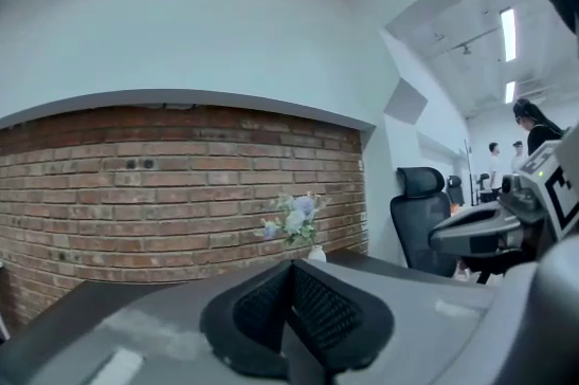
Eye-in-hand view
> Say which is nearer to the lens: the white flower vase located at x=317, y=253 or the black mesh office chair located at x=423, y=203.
The white flower vase.
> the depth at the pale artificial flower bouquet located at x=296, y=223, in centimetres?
43.3cm.
